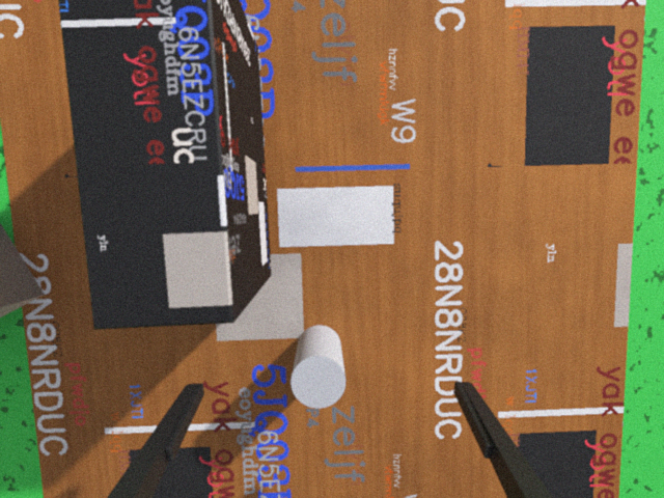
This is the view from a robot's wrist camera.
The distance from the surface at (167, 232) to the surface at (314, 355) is 81 mm.
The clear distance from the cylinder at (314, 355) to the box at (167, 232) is 34 mm.
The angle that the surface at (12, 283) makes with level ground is 90°.
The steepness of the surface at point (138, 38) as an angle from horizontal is 0°.
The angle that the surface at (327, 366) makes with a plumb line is 90°.
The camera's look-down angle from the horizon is 84°.
